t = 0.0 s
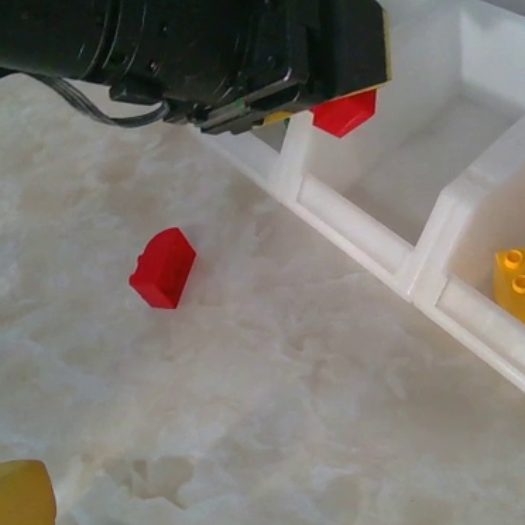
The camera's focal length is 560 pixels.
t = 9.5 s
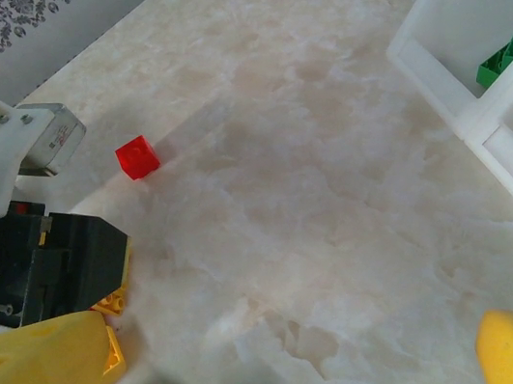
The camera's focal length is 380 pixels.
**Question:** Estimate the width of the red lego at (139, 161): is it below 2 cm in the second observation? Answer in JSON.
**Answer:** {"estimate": false}

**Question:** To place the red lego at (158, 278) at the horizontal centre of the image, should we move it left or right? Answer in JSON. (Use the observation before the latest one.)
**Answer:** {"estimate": "right"}

